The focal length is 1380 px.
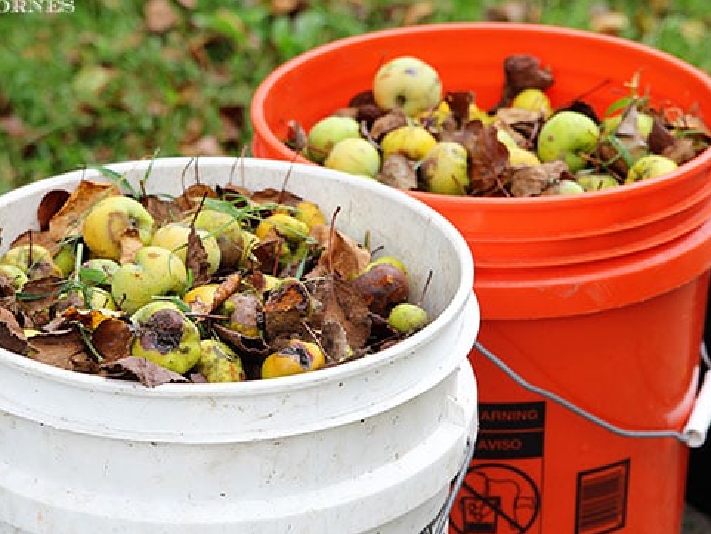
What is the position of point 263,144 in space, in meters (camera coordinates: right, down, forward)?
(-0.15, -0.21, 2.30)

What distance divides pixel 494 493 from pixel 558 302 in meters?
0.35

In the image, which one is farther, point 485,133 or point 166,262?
point 485,133

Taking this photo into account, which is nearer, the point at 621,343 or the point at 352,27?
the point at 621,343

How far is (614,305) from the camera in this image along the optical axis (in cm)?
213

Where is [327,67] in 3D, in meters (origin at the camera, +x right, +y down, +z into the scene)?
(-0.05, -0.39, 2.68)

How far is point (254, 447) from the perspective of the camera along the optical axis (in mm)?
1591

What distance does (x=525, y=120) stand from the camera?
8.38 ft

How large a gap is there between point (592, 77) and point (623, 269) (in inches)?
28.6

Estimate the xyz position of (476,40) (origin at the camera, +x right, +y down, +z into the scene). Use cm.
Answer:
(25, -46, 281)

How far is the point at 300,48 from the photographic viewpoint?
4.18 metres

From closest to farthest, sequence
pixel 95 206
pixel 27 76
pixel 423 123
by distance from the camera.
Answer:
pixel 95 206
pixel 423 123
pixel 27 76

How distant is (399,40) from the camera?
2.78 metres

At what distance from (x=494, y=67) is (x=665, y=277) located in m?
0.82

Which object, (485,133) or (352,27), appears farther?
(352,27)

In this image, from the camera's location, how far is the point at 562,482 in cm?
226

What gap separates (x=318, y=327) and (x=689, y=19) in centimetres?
310

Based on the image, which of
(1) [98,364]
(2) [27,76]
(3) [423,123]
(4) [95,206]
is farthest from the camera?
(2) [27,76]

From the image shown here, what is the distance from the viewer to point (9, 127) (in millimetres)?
3825

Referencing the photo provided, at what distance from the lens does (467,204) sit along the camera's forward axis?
2071 millimetres

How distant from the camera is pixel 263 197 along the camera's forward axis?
2.12 metres

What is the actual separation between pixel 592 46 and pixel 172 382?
142cm
